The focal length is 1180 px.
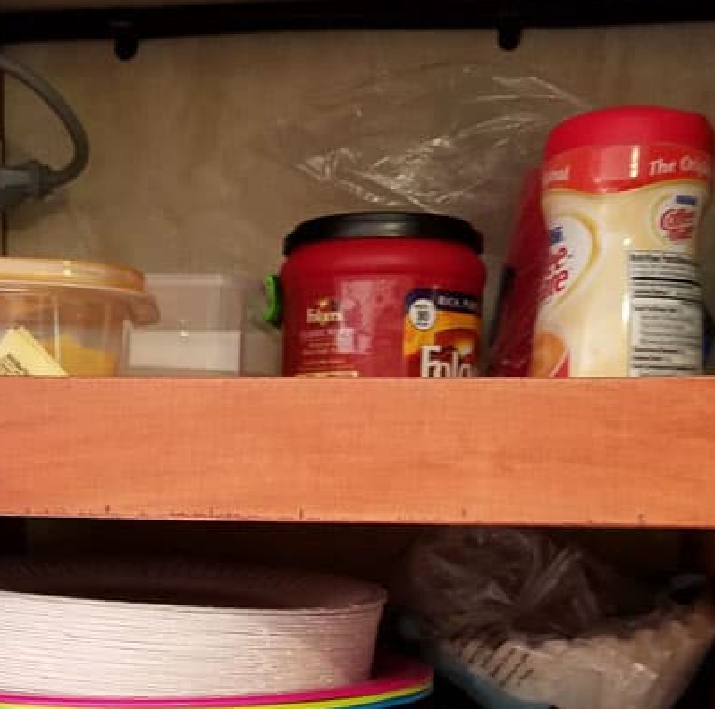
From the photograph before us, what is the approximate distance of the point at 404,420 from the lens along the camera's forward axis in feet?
1.81

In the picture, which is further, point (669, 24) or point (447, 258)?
point (669, 24)

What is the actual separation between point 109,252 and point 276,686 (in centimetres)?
52

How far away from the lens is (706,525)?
55cm

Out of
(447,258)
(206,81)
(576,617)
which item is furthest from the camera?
(206,81)

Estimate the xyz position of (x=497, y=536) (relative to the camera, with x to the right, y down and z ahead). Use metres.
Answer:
(0.10, 0.14, 0.90)

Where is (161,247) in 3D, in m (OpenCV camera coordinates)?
(-0.17, -0.10, 1.04)

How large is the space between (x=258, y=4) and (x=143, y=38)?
0.11 metres

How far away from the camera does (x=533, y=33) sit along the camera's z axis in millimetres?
1013

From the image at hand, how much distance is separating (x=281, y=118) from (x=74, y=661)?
554 mm

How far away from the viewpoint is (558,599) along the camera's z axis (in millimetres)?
875

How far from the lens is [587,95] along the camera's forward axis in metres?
1.01

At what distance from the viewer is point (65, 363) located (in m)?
0.64

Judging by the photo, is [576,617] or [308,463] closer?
[308,463]

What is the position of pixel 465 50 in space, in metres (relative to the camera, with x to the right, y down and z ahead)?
(0.09, -0.26, 1.02)

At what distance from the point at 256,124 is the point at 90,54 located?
0.54 ft

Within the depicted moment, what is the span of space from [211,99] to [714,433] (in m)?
0.62

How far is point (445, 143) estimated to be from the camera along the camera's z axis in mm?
1012

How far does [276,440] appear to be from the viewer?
555mm

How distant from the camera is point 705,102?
100 cm

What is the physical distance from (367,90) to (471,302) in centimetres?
36

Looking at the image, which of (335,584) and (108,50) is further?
(108,50)

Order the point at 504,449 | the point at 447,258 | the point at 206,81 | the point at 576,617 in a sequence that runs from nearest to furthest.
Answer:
the point at 504,449, the point at 447,258, the point at 576,617, the point at 206,81
